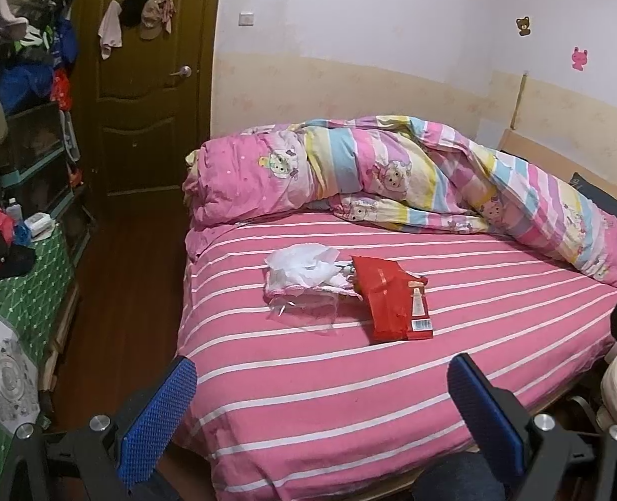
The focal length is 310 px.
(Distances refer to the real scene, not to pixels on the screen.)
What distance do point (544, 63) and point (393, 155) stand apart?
188.3 centimetres

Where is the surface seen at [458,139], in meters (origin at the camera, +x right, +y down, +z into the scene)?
(0.484, -0.372, 0.880)

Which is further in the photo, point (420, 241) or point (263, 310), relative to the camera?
point (420, 241)

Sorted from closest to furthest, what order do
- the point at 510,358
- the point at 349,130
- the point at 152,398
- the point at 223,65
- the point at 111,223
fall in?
the point at 152,398, the point at 510,358, the point at 349,130, the point at 223,65, the point at 111,223

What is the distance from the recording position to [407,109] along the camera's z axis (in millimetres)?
2016

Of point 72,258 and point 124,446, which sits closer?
point 124,446

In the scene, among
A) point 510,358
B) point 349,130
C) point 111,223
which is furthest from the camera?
point 111,223

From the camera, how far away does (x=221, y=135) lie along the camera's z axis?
5.887 ft

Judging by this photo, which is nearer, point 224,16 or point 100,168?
point 224,16

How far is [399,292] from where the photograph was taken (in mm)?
575

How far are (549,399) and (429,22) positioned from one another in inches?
92.41

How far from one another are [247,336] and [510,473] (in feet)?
1.67

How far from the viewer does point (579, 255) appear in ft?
2.74

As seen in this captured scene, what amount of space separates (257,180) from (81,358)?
3.193 feet

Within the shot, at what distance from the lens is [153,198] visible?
6.026ft

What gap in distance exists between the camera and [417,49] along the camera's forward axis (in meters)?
1.76

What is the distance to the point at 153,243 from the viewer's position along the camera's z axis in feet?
5.35

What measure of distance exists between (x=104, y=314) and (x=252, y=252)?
0.91 metres

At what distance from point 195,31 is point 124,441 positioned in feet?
6.33

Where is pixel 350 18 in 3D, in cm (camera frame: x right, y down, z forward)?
(24.9, -150.1, 155.6)

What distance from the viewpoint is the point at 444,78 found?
1.93m

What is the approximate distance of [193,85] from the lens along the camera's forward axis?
1.53m

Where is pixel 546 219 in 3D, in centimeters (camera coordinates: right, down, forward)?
(82.6, -12.5, 83.9)
